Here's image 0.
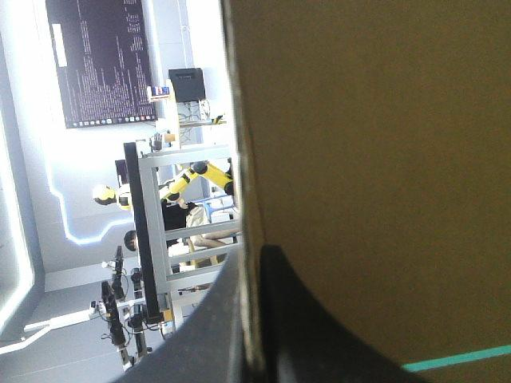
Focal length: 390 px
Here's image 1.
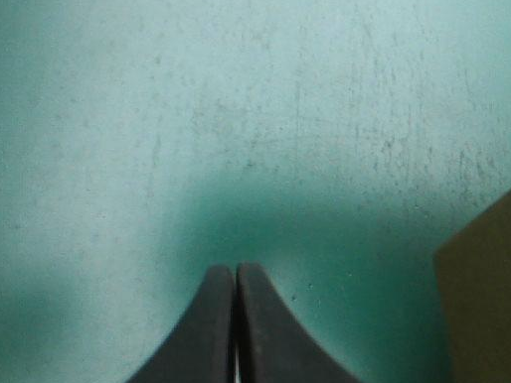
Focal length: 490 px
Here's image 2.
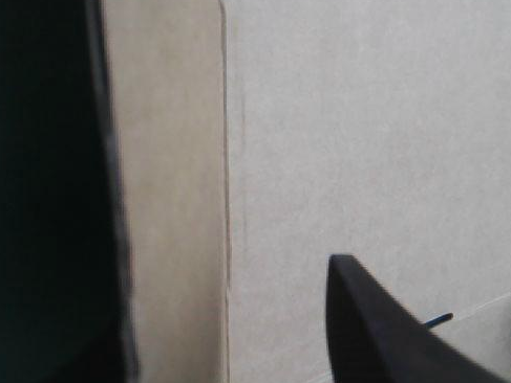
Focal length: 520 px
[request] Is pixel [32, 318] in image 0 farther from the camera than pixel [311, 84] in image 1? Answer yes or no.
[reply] yes
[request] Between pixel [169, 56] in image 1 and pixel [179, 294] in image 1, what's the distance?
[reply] 0.13 m
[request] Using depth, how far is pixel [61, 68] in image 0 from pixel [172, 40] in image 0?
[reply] 1.28 m
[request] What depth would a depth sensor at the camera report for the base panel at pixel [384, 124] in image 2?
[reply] 0.21 m
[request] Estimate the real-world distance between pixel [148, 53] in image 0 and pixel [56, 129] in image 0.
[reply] 1.38 m
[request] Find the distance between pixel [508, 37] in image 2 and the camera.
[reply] 0.24 m
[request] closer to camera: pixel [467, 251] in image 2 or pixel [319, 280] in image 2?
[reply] pixel [319, 280] in image 2
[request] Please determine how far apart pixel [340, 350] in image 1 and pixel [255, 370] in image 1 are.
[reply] 0.24 m
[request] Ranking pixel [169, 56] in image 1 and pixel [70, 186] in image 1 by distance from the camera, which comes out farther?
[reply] pixel [169, 56] in image 1
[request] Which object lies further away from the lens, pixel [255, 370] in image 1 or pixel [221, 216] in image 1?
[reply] pixel [221, 216] in image 1
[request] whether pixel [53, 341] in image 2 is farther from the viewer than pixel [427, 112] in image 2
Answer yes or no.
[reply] no
